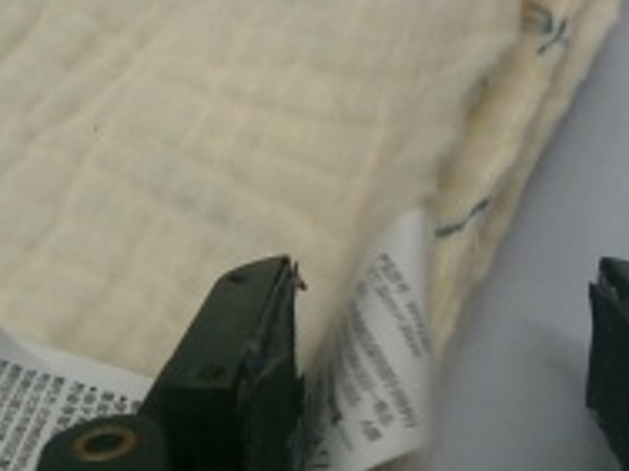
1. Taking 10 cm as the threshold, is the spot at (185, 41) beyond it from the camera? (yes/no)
Yes.
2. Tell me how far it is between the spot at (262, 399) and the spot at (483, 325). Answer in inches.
It comes to 2.2 in.
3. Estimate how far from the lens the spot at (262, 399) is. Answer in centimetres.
Somewhere near 7.8 cm.
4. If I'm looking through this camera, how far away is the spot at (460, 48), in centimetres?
It's roughly 15.2 cm from the lens.
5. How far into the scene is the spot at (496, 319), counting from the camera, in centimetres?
The depth is 12.0 cm.
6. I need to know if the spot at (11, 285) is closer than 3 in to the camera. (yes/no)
No.
